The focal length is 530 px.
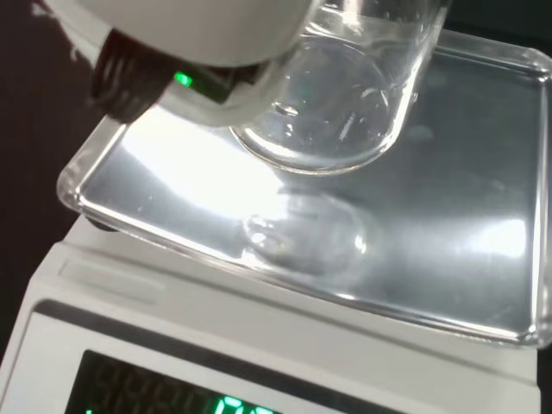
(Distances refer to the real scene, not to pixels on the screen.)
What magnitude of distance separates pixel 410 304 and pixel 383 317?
0.034 ft

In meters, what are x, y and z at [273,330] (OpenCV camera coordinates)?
(-0.002, 0.045, 0.193)

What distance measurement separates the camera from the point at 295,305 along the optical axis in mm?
199

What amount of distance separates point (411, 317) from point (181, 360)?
83mm

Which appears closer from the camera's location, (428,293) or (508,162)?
(428,293)

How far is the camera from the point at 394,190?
0.210 meters

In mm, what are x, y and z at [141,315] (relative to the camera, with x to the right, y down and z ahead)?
(-51, 40, 195)

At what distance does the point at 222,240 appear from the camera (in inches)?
7.70

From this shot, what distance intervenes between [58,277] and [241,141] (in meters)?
0.090

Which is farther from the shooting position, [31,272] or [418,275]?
[31,272]

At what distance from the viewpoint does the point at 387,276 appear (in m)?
0.187

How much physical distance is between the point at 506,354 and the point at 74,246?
0.168 meters

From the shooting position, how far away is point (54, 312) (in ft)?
0.641

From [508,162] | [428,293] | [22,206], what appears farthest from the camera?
[22,206]

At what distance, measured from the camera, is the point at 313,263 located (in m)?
0.191

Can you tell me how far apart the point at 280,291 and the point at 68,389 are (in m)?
0.084

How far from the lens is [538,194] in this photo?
21.1 centimetres

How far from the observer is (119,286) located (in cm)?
20.0

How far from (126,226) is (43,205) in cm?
10.6

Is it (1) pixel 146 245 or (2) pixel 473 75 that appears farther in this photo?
(2) pixel 473 75

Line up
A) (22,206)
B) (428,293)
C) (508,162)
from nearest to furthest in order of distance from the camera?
(428,293), (508,162), (22,206)

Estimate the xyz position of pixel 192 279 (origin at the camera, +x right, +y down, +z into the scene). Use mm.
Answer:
(-33, 28, 203)

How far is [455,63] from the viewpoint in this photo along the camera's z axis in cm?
25.5
